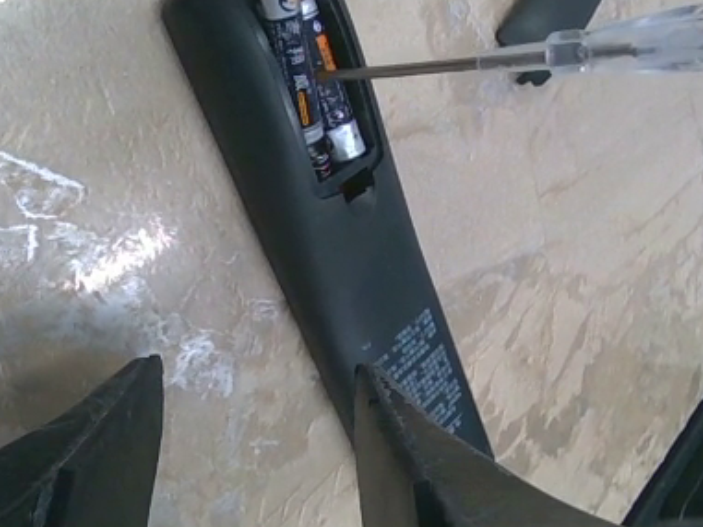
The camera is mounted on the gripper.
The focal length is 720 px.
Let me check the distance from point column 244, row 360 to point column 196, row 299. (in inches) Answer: 0.9 inches
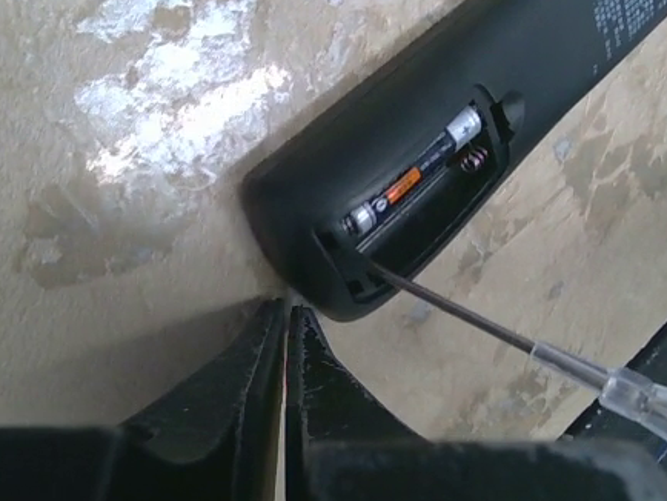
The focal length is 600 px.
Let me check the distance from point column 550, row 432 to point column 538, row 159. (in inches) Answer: 4.8 inches
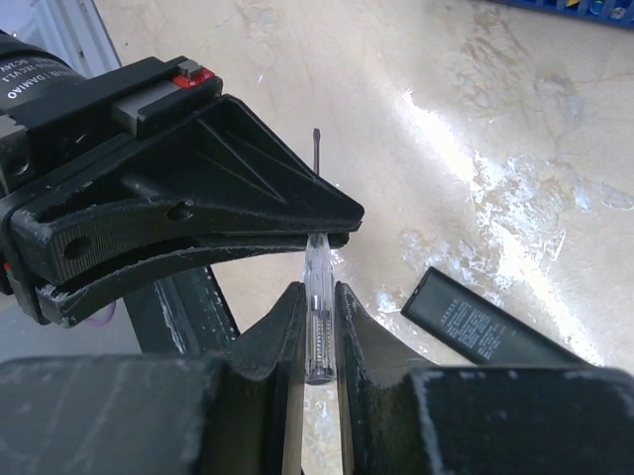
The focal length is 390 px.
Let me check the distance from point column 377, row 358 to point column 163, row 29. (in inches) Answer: 20.0 inches
